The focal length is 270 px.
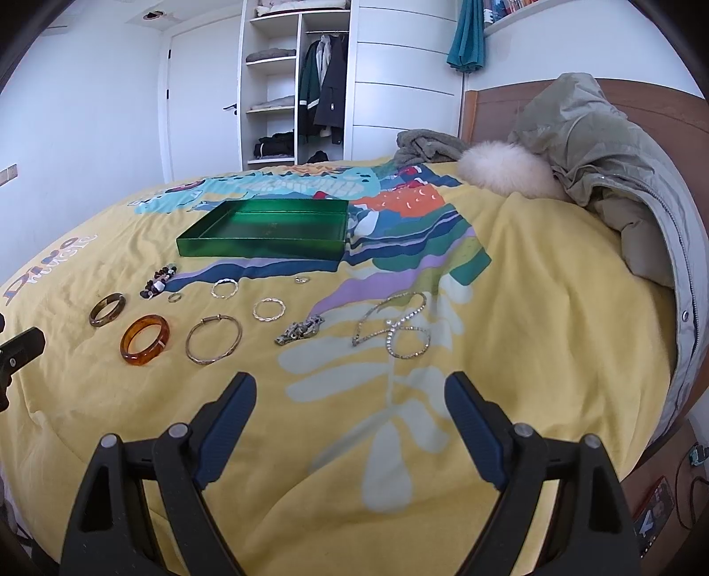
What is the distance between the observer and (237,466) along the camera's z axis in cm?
16.3

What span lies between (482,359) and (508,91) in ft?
3.913

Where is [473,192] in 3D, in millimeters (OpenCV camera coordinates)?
(245, -211, 473)

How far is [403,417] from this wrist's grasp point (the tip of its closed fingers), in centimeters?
9.5

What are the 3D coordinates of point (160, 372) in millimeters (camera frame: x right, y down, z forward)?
(-201, 78, 228)

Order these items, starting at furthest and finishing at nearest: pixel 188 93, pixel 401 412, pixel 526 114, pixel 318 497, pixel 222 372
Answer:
pixel 188 93, pixel 526 114, pixel 222 372, pixel 401 412, pixel 318 497

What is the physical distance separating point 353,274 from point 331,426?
21.9 centimetres

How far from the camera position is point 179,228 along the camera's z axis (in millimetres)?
523

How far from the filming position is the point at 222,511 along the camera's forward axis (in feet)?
0.432

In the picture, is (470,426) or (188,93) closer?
(470,426)

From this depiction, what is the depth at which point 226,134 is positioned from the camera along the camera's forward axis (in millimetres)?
1910

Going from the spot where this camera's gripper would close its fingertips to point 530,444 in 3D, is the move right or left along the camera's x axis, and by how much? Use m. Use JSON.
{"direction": "right", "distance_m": 0.052}

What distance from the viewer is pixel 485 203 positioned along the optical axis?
40.9 cm

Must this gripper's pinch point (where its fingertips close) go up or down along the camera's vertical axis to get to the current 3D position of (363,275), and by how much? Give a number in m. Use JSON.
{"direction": "up", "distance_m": 0.067}

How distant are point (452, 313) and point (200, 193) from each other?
0.884 meters

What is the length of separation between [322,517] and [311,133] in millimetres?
1945

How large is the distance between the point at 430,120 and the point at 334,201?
1346 mm

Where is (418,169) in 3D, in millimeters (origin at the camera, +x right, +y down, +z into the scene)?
(222, -420, 797)

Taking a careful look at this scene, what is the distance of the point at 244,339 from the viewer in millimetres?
277

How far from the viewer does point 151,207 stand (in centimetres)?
69.4

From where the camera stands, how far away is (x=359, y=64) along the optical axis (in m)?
1.206

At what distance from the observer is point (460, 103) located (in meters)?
1.312

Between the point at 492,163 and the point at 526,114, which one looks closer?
the point at 526,114

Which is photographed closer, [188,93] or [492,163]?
[492,163]

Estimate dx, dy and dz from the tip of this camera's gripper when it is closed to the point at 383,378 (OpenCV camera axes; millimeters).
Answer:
(27, 34, 103)

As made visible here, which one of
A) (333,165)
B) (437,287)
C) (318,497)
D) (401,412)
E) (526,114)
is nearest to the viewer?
(318,497)

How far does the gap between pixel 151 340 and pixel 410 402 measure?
0.965ft
